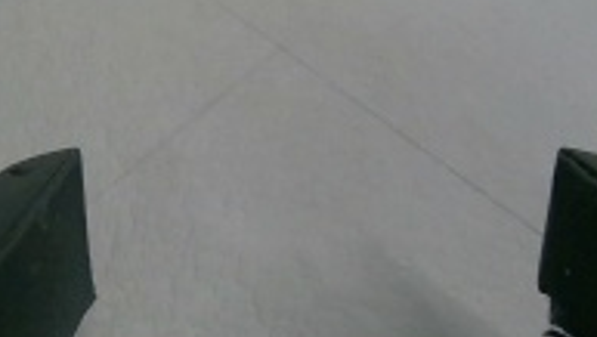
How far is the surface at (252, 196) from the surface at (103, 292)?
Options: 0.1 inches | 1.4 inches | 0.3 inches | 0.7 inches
1.4 inches
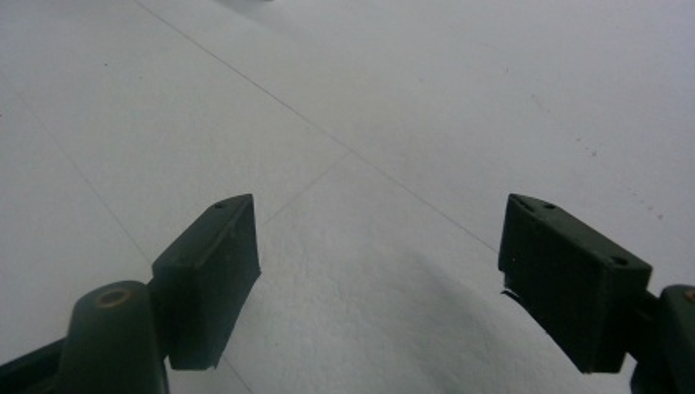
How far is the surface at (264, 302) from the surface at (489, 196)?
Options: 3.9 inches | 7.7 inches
3.9 inches
